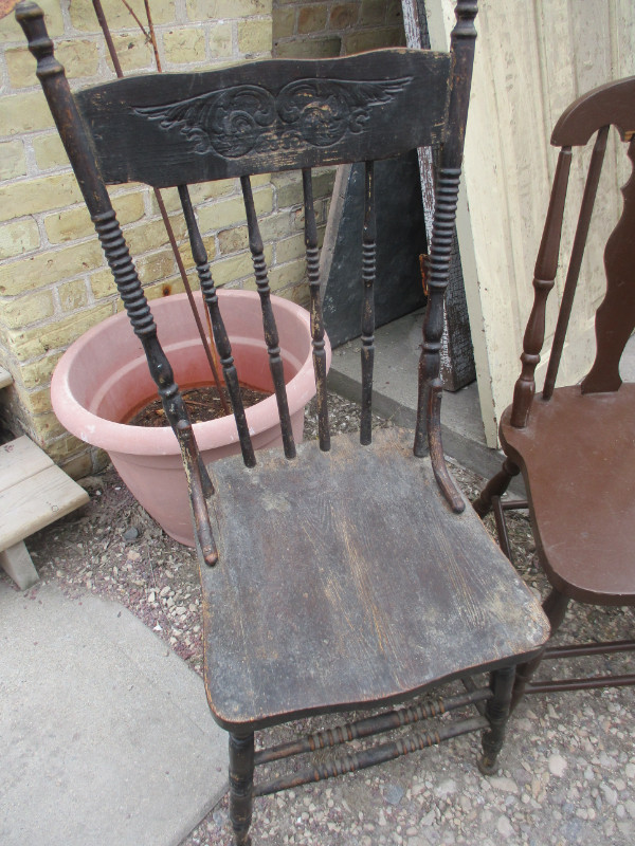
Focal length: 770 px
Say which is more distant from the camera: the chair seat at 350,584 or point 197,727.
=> Farther: point 197,727
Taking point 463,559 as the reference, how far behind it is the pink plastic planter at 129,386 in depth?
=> About 0.483 meters.
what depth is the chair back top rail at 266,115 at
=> I'd say 0.820 meters.
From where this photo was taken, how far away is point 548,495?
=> It's roughly 0.977 meters from the lens.
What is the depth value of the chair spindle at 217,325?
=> 0.914 meters, roughly.
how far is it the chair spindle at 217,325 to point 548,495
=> About 0.468 meters apart.
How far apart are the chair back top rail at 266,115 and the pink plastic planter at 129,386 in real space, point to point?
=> Looks like 0.692 meters.
